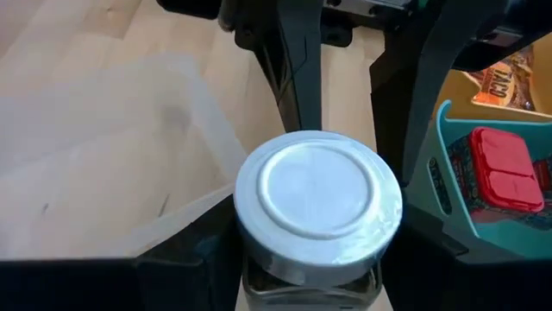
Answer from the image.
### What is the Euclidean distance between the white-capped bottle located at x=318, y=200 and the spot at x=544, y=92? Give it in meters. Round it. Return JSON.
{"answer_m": 0.46}

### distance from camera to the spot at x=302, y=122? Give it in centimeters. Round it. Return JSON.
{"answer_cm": 9}

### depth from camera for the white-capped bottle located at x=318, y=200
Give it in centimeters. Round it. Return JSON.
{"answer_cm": 7}

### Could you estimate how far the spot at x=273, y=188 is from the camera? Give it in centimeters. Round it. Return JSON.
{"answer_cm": 8}

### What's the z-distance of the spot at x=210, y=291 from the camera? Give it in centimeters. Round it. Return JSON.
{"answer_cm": 6}

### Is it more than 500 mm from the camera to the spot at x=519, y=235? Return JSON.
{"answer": false}

